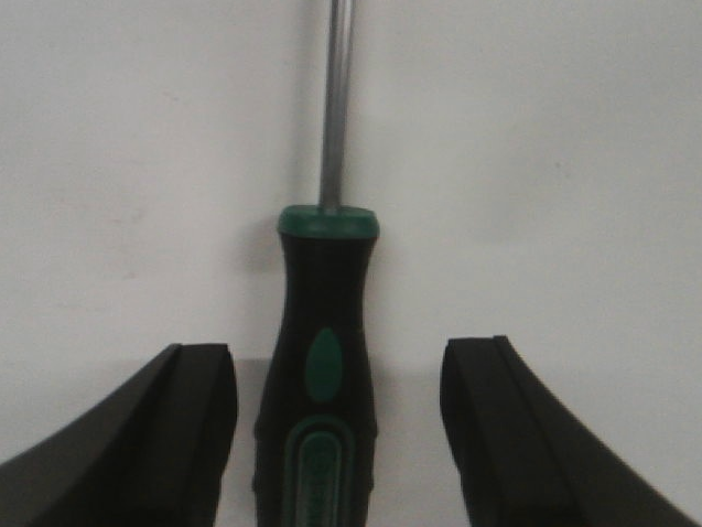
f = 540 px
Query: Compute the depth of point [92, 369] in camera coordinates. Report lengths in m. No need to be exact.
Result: 0.15 m
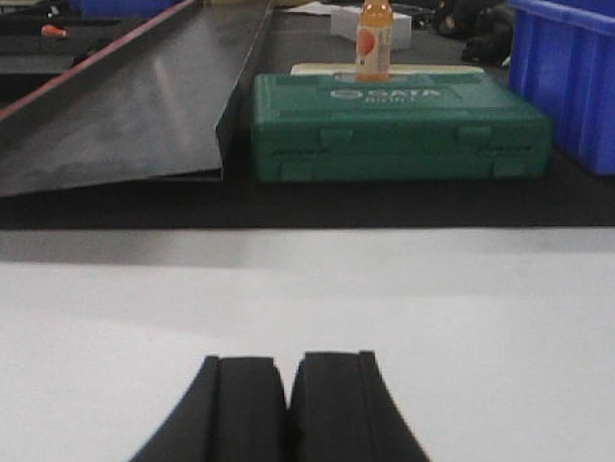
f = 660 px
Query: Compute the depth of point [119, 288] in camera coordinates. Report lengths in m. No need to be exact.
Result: 0.62 m
